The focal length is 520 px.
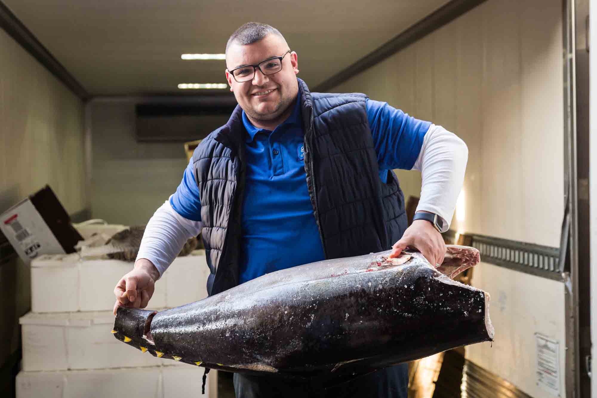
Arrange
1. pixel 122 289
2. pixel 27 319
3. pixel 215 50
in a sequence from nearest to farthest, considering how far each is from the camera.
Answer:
pixel 122 289 → pixel 27 319 → pixel 215 50

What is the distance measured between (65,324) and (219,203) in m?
1.71

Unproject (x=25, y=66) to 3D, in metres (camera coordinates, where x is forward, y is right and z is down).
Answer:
(3.83, -2.01, -0.98)

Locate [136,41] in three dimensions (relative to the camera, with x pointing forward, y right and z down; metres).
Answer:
(3.66, -1.14, -1.11)

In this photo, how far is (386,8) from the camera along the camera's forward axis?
3072 millimetres

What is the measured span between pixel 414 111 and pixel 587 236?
1901mm

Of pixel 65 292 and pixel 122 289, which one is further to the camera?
pixel 65 292

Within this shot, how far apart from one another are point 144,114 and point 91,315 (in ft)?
9.57

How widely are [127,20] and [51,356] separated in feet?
6.54

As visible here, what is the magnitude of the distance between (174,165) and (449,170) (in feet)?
14.7

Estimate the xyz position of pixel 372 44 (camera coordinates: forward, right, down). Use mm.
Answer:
(3781, 537, -1121)

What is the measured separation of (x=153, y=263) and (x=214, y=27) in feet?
8.18

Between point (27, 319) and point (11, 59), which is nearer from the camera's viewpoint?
point (27, 319)

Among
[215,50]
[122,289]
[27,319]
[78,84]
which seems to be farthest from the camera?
[78,84]

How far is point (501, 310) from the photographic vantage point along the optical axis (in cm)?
281

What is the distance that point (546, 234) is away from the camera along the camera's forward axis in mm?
2432

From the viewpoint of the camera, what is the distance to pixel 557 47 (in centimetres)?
229

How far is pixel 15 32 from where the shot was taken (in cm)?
339

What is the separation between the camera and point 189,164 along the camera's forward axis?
4.50 feet

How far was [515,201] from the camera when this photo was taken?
105 inches

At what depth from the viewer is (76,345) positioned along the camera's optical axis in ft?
8.29

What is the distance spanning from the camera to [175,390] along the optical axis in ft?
8.32
